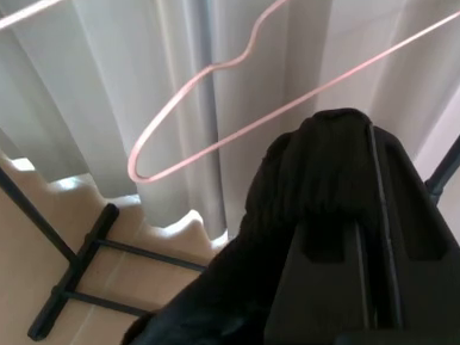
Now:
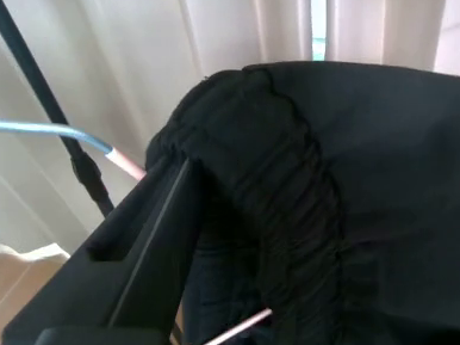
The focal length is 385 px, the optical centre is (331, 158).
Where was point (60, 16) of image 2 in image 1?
out of view
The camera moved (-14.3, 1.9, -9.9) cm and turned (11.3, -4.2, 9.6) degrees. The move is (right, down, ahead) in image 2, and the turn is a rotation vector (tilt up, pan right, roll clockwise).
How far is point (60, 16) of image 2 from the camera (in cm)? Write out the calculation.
Same point in image 1: out of view, so can't triangulate
Depth ≈ 58.2 cm
